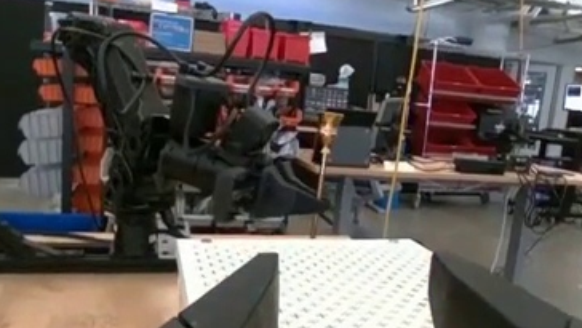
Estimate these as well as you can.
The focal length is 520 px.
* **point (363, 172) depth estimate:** 235.7 centimeters
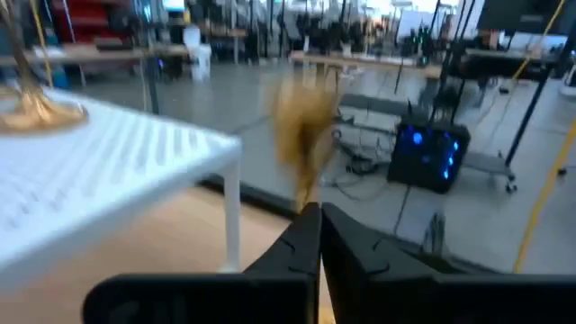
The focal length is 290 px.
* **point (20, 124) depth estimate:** 21.2 centimeters
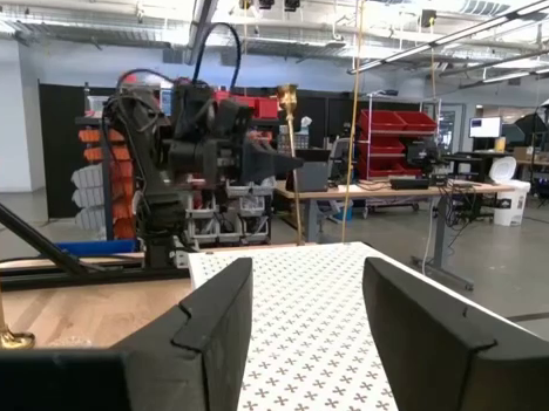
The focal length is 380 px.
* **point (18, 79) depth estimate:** 438.1 centimeters
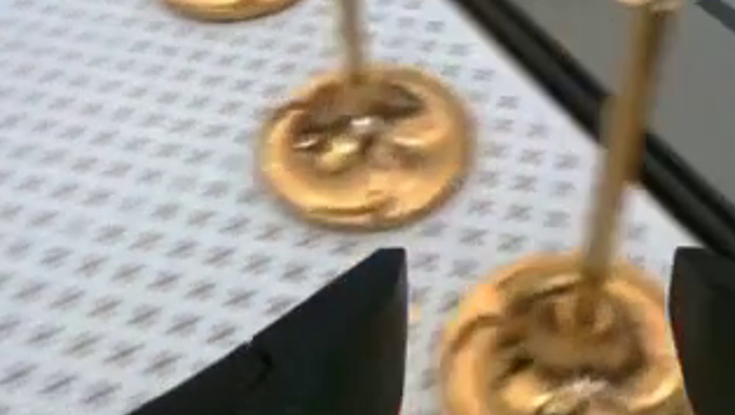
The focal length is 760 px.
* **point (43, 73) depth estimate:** 27.1 centimeters
